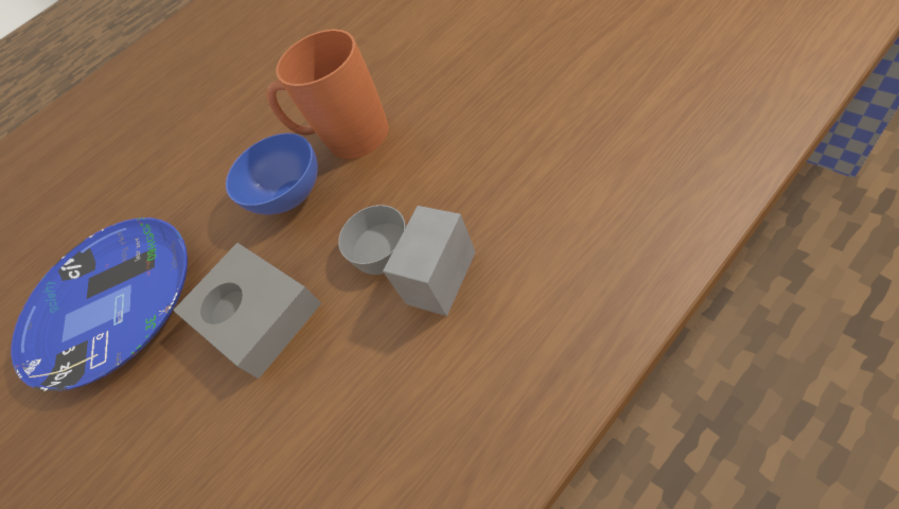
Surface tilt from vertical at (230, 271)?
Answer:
approx. 90°
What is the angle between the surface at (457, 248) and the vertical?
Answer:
approx. 0°
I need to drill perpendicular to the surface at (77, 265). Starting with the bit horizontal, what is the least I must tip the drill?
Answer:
approx. 57°
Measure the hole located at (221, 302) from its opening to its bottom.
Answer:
approx. 0.7 inches
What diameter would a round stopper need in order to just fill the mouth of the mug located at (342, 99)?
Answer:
approx. 3.3 inches
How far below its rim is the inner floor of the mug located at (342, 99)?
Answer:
approx. 4.3 inches
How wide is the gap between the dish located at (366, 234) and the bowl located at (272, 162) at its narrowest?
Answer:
approx. 2.7 inches
